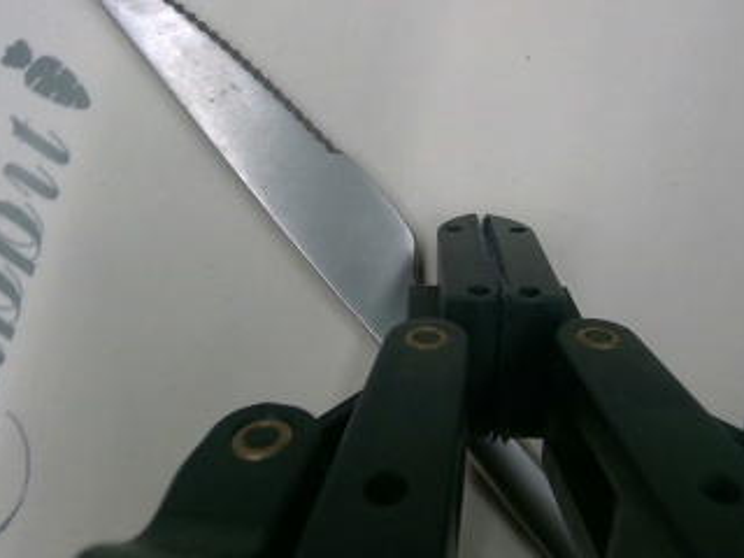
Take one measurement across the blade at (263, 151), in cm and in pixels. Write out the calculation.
True span: about 1.9 cm
Endpoints: (237, 174), (302, 118)
Apparent span = sqrt((302 - 237)^2 + (174 - 118)^2) = 86 px
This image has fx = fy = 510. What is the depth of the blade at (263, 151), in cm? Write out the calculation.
Depth = focal length * true span / apparent span = 510 * 1.9 / 86 = 11.3 cm
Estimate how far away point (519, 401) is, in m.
0.083
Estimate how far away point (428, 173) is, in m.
0.114
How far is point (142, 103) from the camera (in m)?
0.109
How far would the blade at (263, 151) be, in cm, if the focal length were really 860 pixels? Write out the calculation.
Depth = focal length * true span / apparent span = 860 * 1.9 / 86 = 19.0 cm
